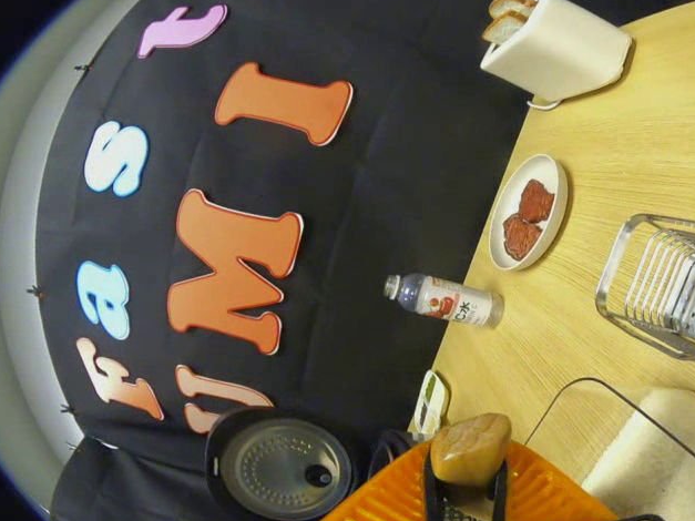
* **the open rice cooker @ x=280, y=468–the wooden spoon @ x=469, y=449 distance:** 43.6 centimetres
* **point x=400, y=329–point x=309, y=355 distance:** 22.0 centimetres
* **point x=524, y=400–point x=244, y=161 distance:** 67.5 centimetres
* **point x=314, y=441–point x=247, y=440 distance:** 9.9 centimetres
